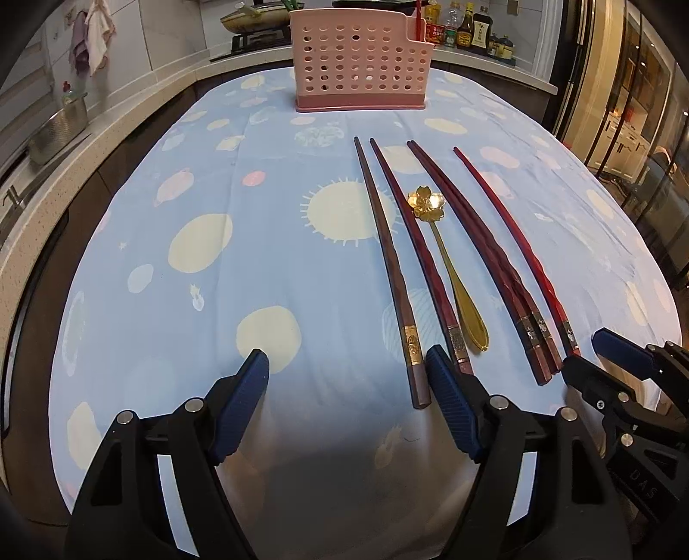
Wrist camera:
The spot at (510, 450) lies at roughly 1.9 inches from the camera.
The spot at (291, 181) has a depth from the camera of 7.7 inches.
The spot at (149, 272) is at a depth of 5.8 inches.
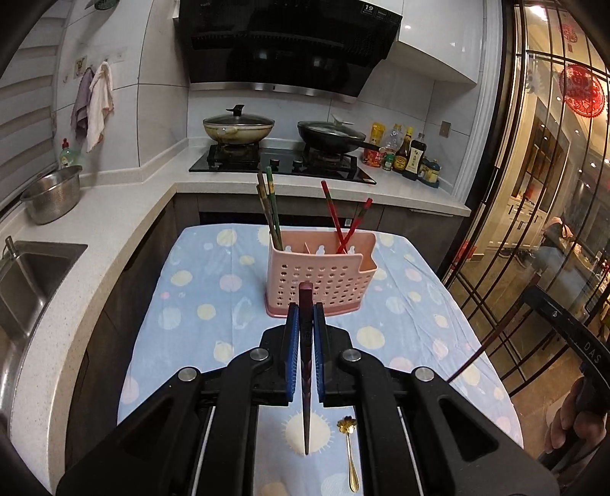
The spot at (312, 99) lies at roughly 43.4 inches from the camera.
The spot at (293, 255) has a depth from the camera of 12.8 inches.
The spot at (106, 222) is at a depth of 17.4 inches.
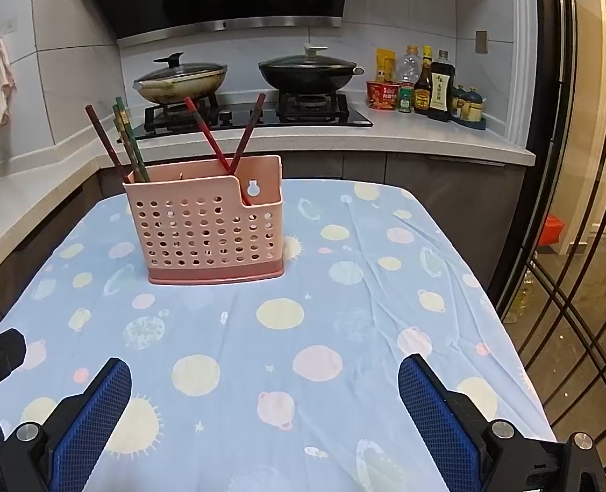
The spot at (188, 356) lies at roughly 12.5 inches from the camera.
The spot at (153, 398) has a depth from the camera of 10.6 inches.
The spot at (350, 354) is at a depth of 12.9 inches.
